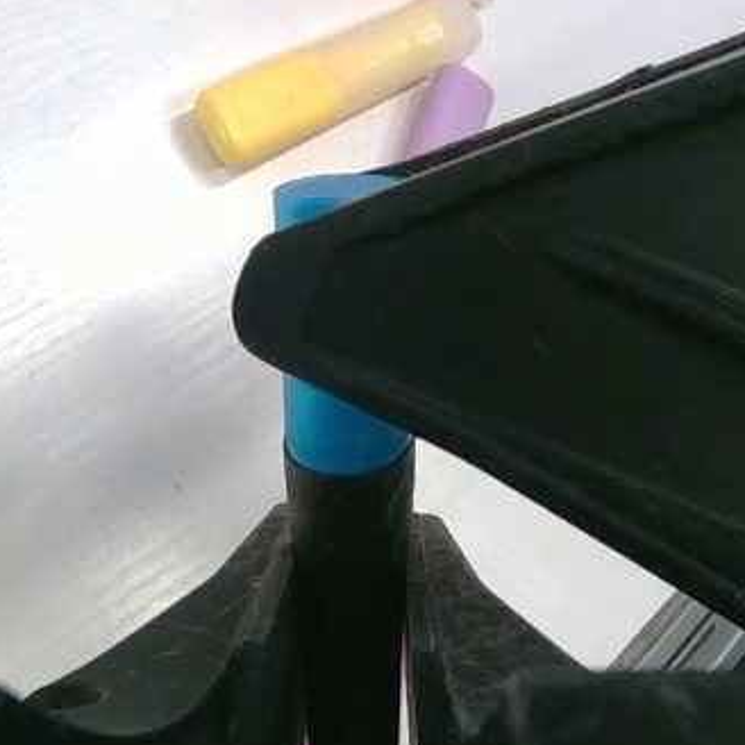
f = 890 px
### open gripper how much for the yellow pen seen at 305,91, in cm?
roughly 2.4 centimeters

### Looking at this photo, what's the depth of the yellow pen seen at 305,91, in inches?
It's about 10.7 inches away.

